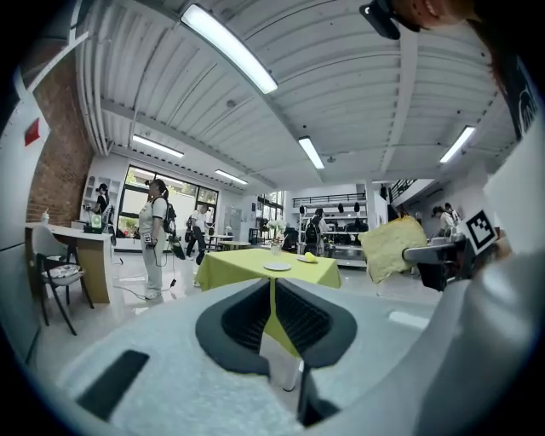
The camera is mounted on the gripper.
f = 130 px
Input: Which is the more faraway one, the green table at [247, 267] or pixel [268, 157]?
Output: Pixel [268, 157].
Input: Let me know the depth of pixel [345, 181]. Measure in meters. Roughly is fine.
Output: 3.67 m.
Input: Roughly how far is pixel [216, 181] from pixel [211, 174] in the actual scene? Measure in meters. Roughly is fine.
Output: 0.43 m.
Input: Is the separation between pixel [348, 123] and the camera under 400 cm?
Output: Yes.
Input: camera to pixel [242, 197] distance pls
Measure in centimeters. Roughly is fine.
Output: 529 cm.
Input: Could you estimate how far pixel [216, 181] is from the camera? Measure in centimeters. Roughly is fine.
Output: 472 cm.
